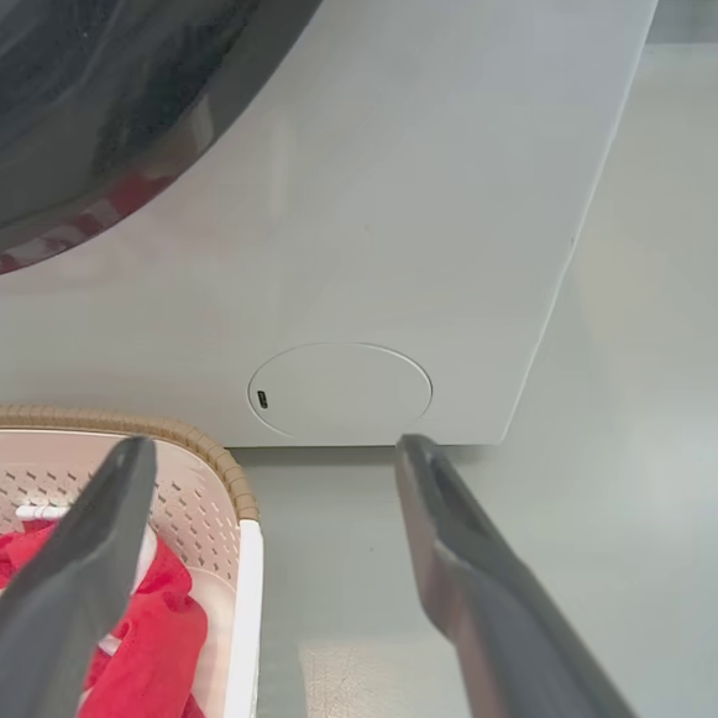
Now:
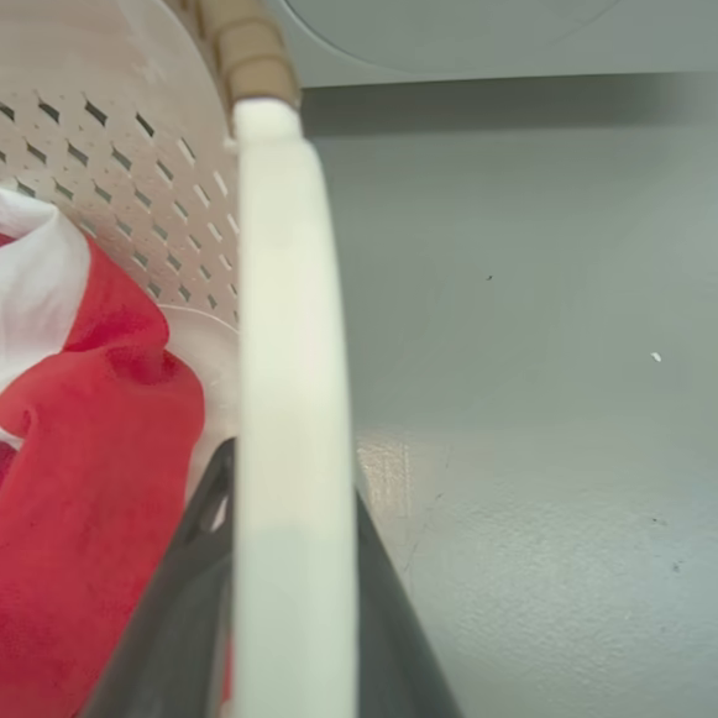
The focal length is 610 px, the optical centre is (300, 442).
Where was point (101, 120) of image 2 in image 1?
[177, 489]
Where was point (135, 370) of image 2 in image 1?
[174, 604]
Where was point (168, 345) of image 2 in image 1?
[190, 592]
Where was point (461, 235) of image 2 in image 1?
[348, 536]
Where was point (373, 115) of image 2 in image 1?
[302, 471]
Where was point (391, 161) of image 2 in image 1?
[311, 496]
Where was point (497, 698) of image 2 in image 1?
out of view
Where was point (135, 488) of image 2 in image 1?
[171, 668]
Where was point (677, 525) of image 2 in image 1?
[465, 698]
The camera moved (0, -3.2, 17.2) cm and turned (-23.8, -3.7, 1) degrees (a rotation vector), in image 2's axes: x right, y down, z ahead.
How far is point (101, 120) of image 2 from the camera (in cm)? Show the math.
Match in image 1: (177, 489)
Lens distortion: small
Without the rotation = (177, 489) rotated by (23.8, 3.7, -1) degrees = (211, 230)
Parallax in x = 211 - 101 = 110 px
Pixels from centre = 211 - 300 = -89 px
Depth = (focal length * move right - pixels from centre * move ahead) / parallax = (610 * 0 - (-89) * 17.2) / 110 = (0 - (-1530.8)) / 110 = 1530.8 / 110 = 13.9 cm
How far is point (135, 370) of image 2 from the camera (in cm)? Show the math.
Match in image 1: (174, 604)
Lens distortion: small
Without the rotation = (174, 604) rotated by (23.8, 3.7, -1) degrees = (218, 348)
Parallax in x = 218 - 135 = 83 px
Pixels from centre = 218 - 300 = -82 px
Depth = (focal length * move right - pixels from centre * move ahead) / parallax = (610 * 0 - (-82) * 17.2) / 83 = (0 - (-1410.4)) / 83 = 1410.4 / 83 = 17.0 cm
